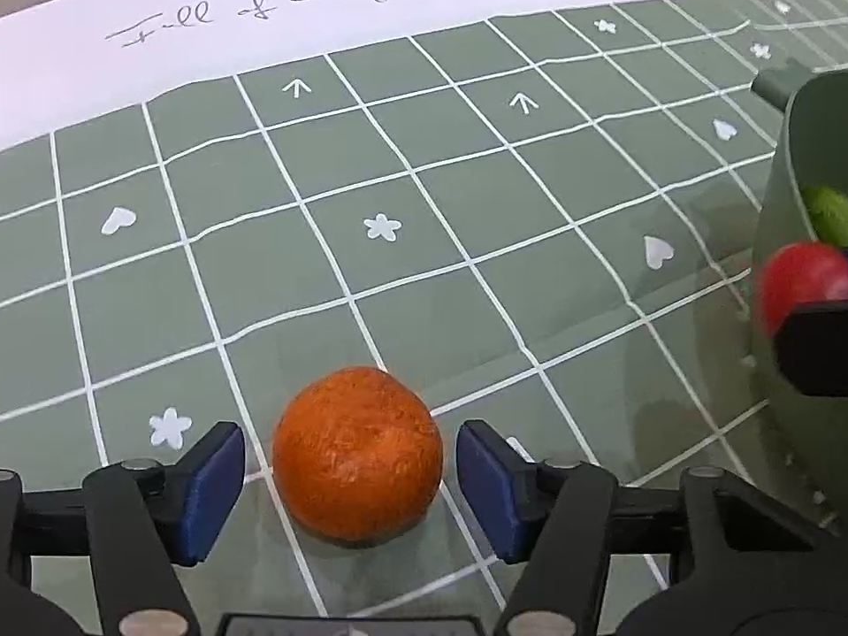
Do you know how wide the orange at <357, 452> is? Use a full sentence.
The physical width of the orange at <357, 452> comes out to 4 centimetres.
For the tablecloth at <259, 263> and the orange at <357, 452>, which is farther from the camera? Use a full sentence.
Looking at the tablecloth at <259, 263> and the orange at <357, 452>, the one further back is the tablecloth.
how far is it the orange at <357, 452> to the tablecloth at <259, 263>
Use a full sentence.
The actual distance between the orange at <357, 452> and the tablecloth at <259, 263> is close to 10 centimetres.
